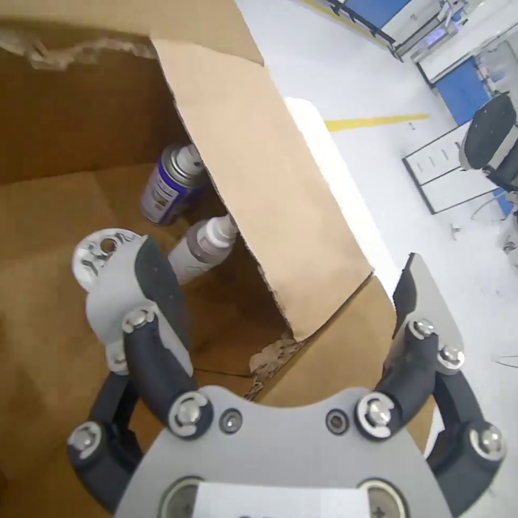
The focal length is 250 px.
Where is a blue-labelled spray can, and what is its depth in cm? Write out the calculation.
Pixel: (172, 185)
Endpoints: (154, 168), (190, 200)
Size in the image = √((190 − 154)² + (200 − 168)²) = 48 px
Real size ≈ 4.0 cm
Depth = focal length × real size ÷ size in the image = 250 × 4.0 ÷ 48 = 20.8 cm
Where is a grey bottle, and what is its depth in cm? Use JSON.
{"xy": [201, 249], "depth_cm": 20.2}
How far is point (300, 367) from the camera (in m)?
0.154
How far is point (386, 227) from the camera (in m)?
2.104
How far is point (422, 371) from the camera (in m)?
0.073
